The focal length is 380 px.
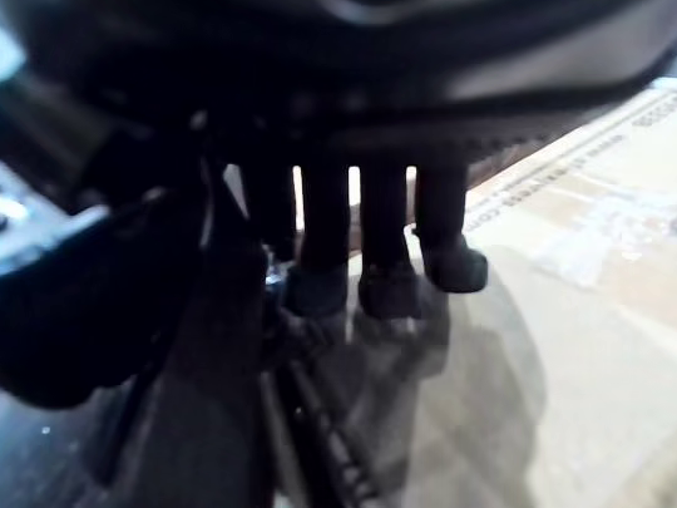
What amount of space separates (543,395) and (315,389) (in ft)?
0.183

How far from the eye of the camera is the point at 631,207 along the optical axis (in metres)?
0.130

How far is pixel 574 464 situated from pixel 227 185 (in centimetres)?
9.3

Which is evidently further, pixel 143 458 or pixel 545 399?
pixel 545 399

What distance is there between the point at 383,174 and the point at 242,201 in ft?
0.108

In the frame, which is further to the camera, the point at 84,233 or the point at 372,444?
the point at 372,444

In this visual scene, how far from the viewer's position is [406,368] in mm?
97

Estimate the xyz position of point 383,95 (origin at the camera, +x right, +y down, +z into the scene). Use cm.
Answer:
(0.6, -2.3, 5.4)

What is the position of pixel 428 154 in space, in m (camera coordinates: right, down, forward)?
(0.016, -0.017, 0.067)

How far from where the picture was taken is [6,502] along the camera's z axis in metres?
0.095

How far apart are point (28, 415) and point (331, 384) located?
0.094 metres

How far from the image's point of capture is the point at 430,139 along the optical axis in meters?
0.062

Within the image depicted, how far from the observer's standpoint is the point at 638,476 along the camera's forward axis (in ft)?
0.258

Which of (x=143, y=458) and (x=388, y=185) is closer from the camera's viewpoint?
(x=143, y=458)

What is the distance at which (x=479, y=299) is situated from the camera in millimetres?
109

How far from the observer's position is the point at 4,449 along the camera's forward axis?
104 millimetres

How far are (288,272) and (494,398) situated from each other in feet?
0.194

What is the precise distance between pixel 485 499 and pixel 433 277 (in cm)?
5.3

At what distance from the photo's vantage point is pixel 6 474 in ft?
0.325

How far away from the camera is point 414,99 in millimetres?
55

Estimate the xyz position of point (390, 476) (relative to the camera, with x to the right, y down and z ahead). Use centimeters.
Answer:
(1.1, 4.6, 7.9)
